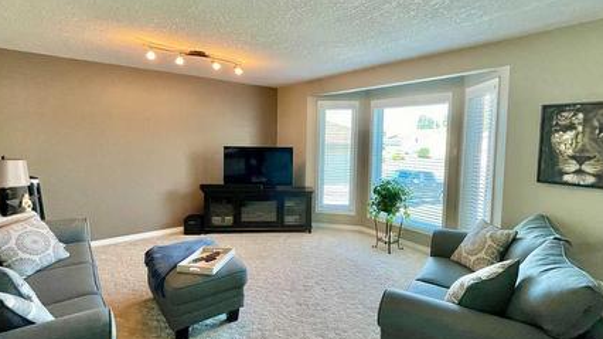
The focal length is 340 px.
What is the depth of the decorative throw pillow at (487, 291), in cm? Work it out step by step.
Opposite edges: (448, 288), (514, 288)
Physical size ≈ 31.0 cm
Apparent size = 514 - 448 = 66 px
Depth = focal length · physical size / apparent size = 340 · 31.0 / 66 = 159.7 cm
